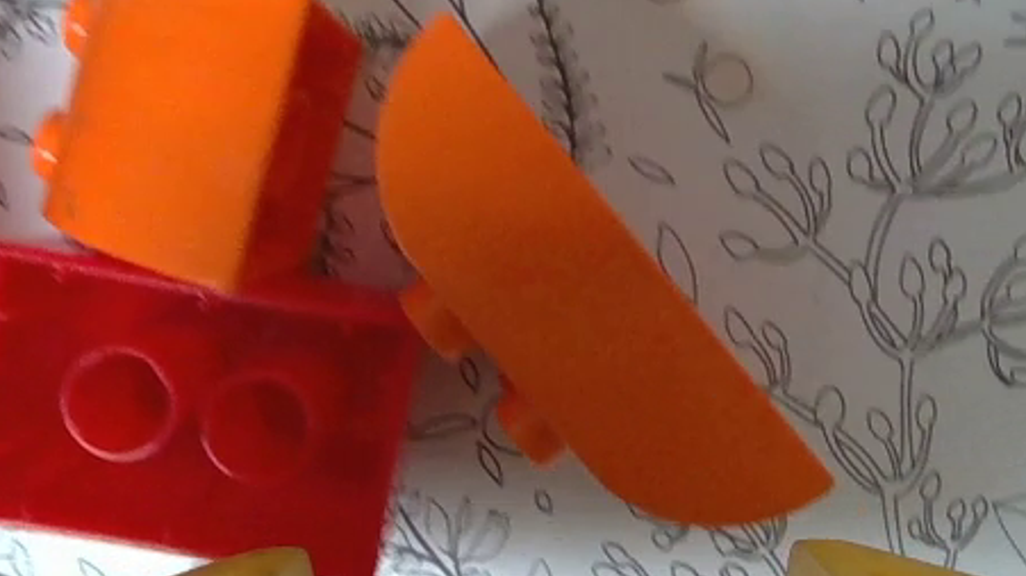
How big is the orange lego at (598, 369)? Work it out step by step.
True size: about 5.6 cm
Endpoints: (382, 108), (727, 525)
Size in pixels = sqrt((727 - 382)^2 + (525 - 108)^2) = 541 px
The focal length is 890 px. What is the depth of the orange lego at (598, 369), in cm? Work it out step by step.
Depth = focal length * true size / size in pixels = 890 * 5.6 / 541 = 9.2 cm
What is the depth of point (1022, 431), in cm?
12.5
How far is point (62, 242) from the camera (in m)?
0.119
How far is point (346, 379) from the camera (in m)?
0.099
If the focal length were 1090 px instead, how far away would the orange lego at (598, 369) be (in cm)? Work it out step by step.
Depth = focal length * true size / size in pixels = 1090 * 5.6 / 541 = 11.3 cm
